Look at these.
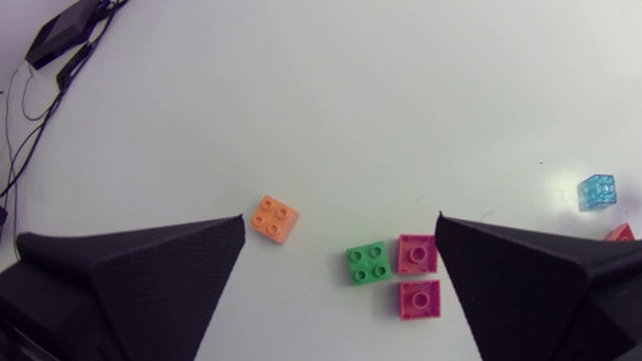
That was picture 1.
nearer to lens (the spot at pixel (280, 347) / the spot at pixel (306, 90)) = the spot at pixel (280, 347)
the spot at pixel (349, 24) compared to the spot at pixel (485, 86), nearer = the spot at pixel (485, 86)
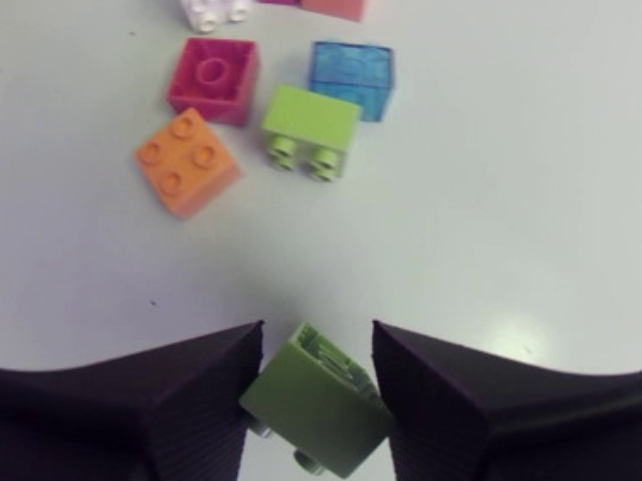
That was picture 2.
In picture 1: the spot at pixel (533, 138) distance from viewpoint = 26.0cm
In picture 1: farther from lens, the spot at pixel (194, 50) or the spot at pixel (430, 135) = the spot at pixel (194, 50)
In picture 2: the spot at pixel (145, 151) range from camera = 13.7cm
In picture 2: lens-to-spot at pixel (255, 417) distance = 8.7cm
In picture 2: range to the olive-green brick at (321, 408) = 8.7cm
